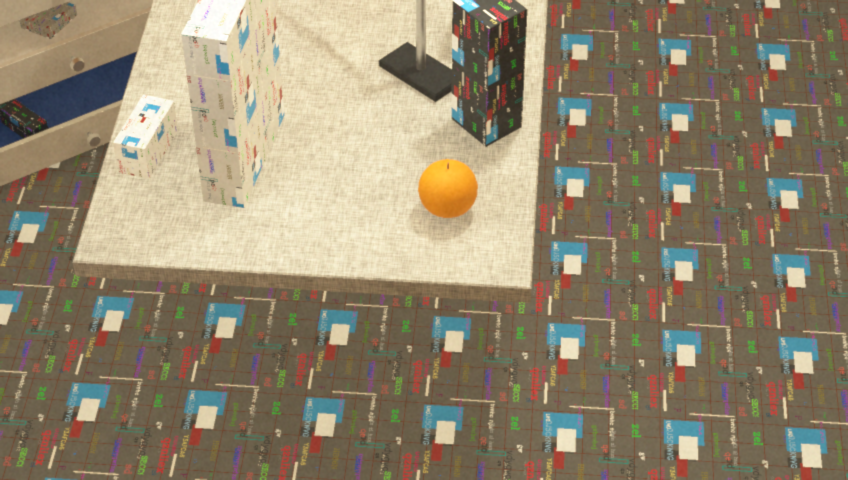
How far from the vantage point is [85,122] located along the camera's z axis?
11.479ft

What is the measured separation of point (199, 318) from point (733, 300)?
0.985 metres

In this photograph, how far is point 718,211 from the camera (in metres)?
3.430

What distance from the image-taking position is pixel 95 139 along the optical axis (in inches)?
137.91

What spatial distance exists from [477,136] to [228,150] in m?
0.361

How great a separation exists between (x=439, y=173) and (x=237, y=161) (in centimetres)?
26.1

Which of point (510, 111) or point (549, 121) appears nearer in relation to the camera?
point (510, 111)

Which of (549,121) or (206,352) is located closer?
(206,352)

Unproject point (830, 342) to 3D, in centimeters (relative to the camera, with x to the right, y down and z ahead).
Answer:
(73.5, 18.5, 319.5)

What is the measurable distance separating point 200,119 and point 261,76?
0.121 m

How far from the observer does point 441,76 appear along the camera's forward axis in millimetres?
2502

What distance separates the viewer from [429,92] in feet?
8.141

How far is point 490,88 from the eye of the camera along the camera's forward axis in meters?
2.348

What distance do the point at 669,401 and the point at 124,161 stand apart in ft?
3.853

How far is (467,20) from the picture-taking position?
230.5 cm

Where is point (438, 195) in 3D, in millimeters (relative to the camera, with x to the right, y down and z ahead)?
(19, -57, 2277)

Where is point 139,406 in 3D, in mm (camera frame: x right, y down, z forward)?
(-499, 292, 3099)

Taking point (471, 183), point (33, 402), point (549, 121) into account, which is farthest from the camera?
point (549, 121)

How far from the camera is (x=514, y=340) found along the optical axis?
3202 millimetres

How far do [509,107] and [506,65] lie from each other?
7.9cm

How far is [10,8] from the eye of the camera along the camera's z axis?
3.224 m

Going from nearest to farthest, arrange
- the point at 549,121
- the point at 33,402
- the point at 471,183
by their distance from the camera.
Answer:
the point at 471,183, the point at 33,402, the point at 549,121
